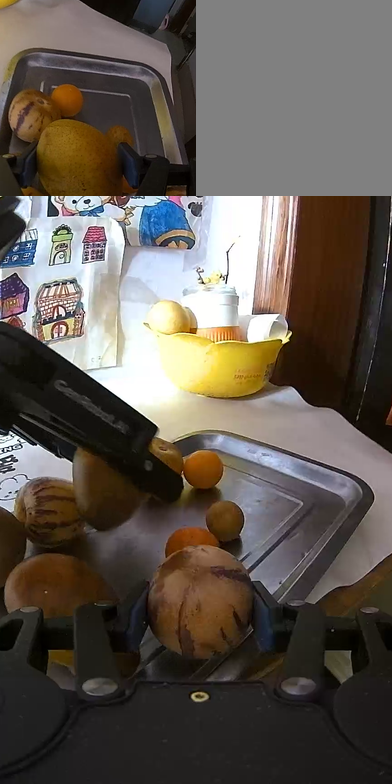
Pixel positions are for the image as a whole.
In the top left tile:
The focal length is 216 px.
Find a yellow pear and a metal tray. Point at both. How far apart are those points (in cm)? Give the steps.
Yellow pear: pixel (79, 162), depth ~ 10.5 cm
Metal tray: pixel (92, 64), depth ~ 27.6 cm
Gap in the image plane ~ 7.4 cm
Depth gap = 27.6 - 10.5 = 17.1 cm
Straight-line distance = sqrt(gap in the image plane**2 + depth gap**2) = sqrt(7.4**2 + 17.1**2) = 18.6 cm
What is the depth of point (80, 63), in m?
0.28
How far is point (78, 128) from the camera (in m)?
0.12
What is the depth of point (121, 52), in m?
0.34
